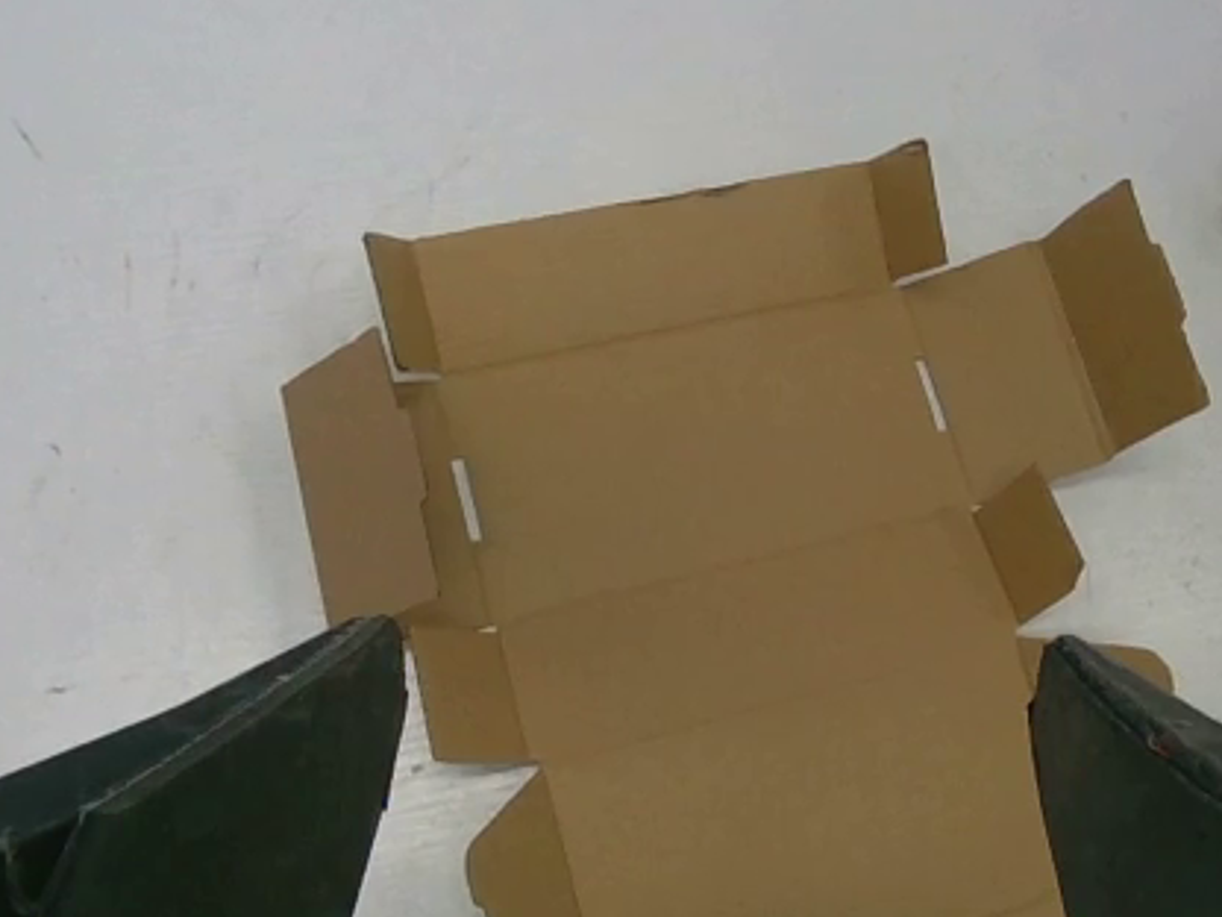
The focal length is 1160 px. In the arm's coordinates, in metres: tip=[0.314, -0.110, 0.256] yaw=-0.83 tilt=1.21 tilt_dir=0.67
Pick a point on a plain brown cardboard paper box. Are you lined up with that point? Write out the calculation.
Plain brown cardboard paper box: at (677, 539)
Spot straight below the gripper: (603, 800)
Offset right in the image ≈ 0.022 m
Offset up in the image ≈ 0.089 m
Image right, in the arm's axes = (cos(yaw), sin(yaw)) = (cos(-0.83), sin(-0.83)) = (0.675, -0.738)
Image up, in the arm's axes = (-sin(yaw), cos(yaw)) = (0.738, 0.675)
Move = offset right · image right + offset up · image up = 0.022 · (0.675, -0.738) + 0.089 · (0.738, 0.675) = (0.081, 0.044) m
Goal = tip + move = (0.314, -0.110) + (0.081, 0.044) = (0.395, -0.066) m
Length of the move = √(0.081² + 0.044²) = 0.092 m
Lined up (within 0.02 m)? 0.092 ≥ 0.02, so no
